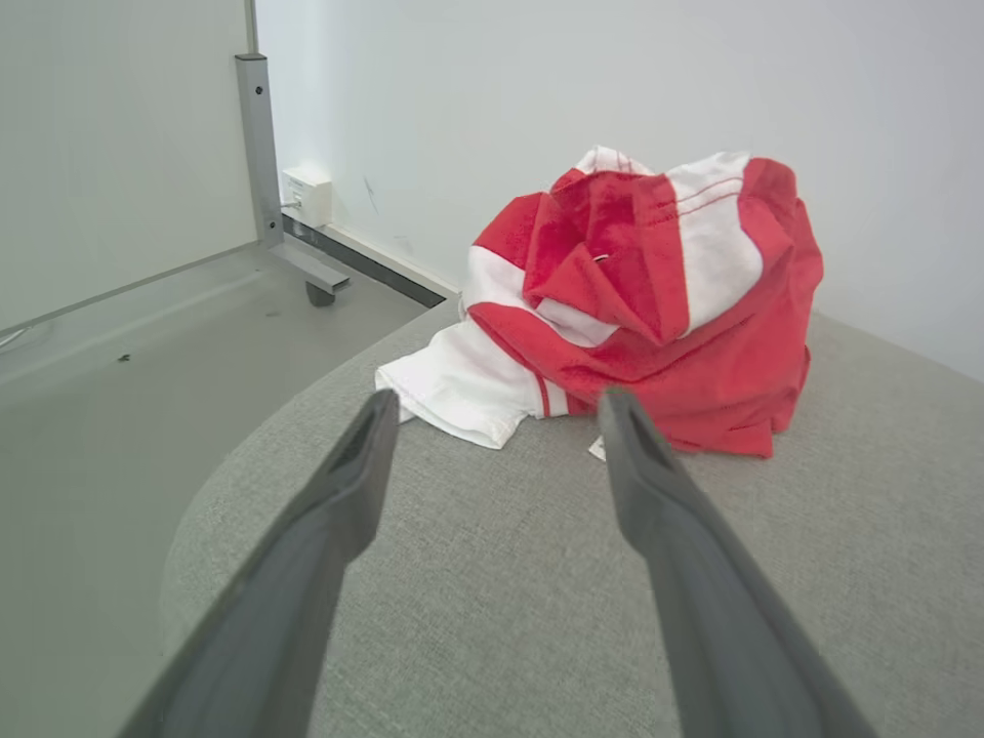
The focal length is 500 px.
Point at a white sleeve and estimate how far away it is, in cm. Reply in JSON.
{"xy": [465, 387], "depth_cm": 27.1}
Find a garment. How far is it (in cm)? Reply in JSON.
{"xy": [648, 273], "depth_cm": 19.9}
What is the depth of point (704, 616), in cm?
6.4
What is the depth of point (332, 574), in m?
0.077
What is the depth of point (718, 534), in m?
0.071
